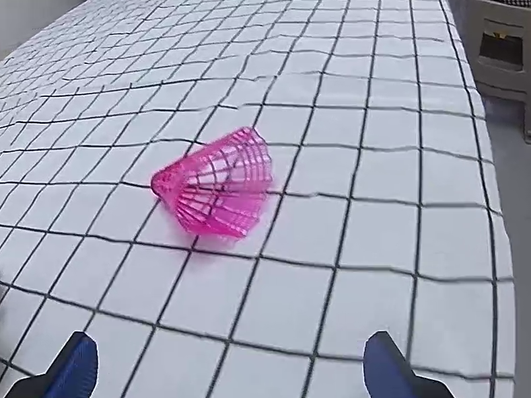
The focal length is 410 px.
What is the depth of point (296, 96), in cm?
30.1
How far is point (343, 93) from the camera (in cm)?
29.2
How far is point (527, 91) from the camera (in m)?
1.11
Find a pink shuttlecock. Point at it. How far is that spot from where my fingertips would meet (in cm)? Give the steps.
Where the fingertips would meet: at (234, 354), depth ≈ 12.9 cm
Pink shuttlecock: at (215, 190), depth ≈ 24.6 cm
Ahead = object depth - fingertip depth = 24.6 - 12.9 = 11.7 cm
Right of the fingertips ≈ -1.0 cm
Down from the fingertips ≈ -6.7 cm
Straight-line distance = √(ahead² + right² + down²) = √(11.7² + (-1.0)² + (-6.7)²) = 13.5 cm
